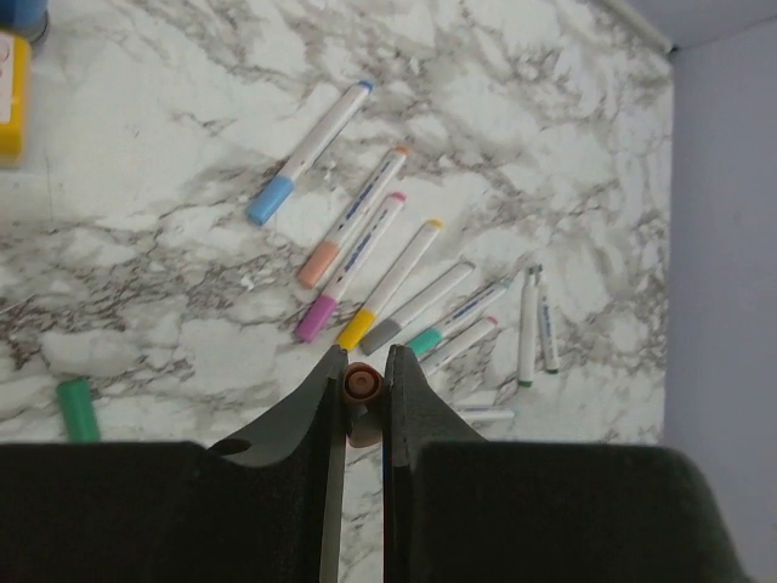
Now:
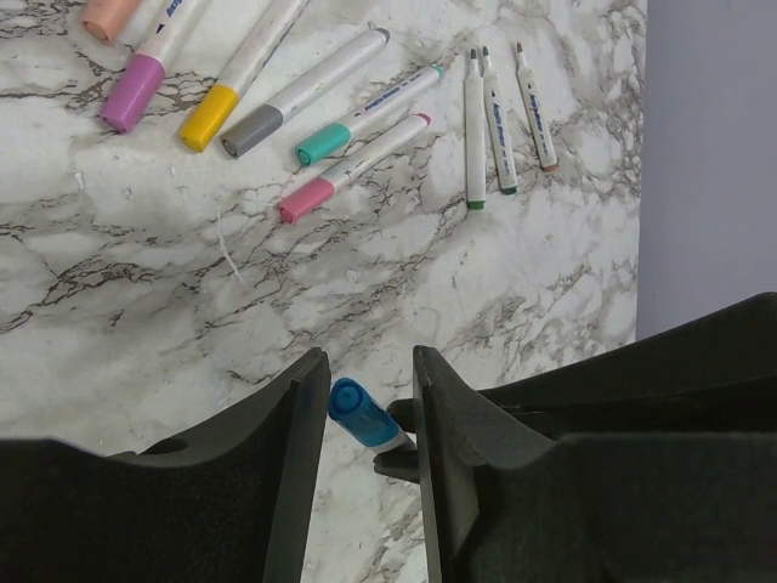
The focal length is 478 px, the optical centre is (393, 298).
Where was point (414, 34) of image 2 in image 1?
[491, 259]
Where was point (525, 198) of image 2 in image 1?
[564, 375]
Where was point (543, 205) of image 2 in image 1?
[578, 380]
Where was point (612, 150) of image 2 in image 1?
[640, 331]
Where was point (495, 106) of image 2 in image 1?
[545, 307]
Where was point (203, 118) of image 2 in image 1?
[351, 330]
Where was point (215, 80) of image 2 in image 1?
[362, 305]
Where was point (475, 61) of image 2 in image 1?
[532, 276]
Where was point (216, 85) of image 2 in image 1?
[362, 308]
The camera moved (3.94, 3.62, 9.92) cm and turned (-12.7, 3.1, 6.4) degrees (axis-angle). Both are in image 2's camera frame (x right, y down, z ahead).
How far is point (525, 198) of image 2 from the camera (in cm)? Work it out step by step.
In image 1: (564, 375)
Lens distortion: small
With the camera's turn undone = (564, 375) rotated by (12.7, -3.1, -6.4) degrees = (536, 251)
Shift in y = 251 - 198 = 53 px
Pixels from centre = 251 - 298 = -47 px
Depth = (focal length · move down - pixels from centre · move ahead) / shift = (478 · 3.62 - (-47) · 9.92) / 53 = (1730.36 - (-466.24)) / 53 = 2196.6 / 53 = 41.4 cm
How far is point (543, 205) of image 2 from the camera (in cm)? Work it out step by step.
In image 1: (578, 380)
Lens distortion: small
With the camera's turn undone = (578, 380) rotated by (12.7, -3.1, -6.4) degrees = (549, 254)
Shift in y = 254 - 205 = 49 px
Pixels from centre = 254 - 298 = -44 px
Depth = (focal length · move down - pixels from centre · move ahead) / shift = (478 · 3.62 - (-44) · 9.92) / 49 = (1730.36 - (-436.48)) / 49 = 2166.84 / 49 = 44.2 cm
